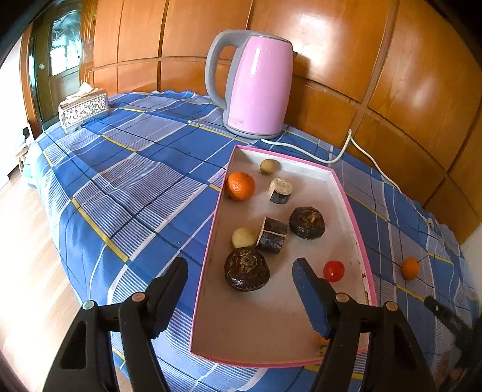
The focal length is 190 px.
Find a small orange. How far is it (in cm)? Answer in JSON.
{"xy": [240, 184], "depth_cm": 23.0}
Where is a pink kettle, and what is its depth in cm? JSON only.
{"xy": [258, 86], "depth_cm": 30.8}
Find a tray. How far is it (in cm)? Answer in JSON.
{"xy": [263, 327], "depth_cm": 14.7}
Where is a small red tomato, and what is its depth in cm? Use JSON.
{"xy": [333, 270], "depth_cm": 17.7}
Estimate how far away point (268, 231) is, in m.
0.183
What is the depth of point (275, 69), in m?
0.283
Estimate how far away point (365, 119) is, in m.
0.388
